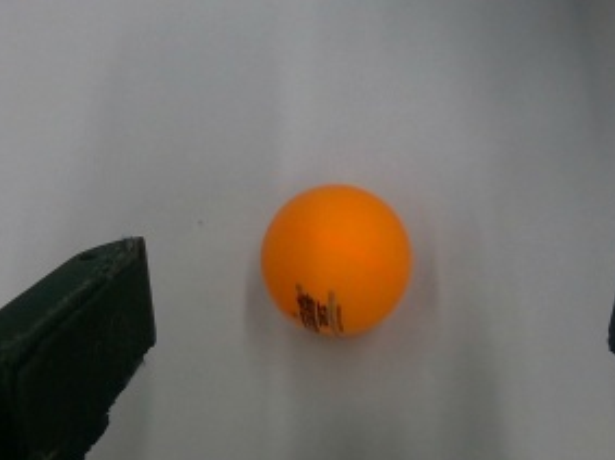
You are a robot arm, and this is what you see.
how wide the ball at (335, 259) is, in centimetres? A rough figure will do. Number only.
4
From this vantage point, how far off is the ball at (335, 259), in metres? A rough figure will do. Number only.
0.11
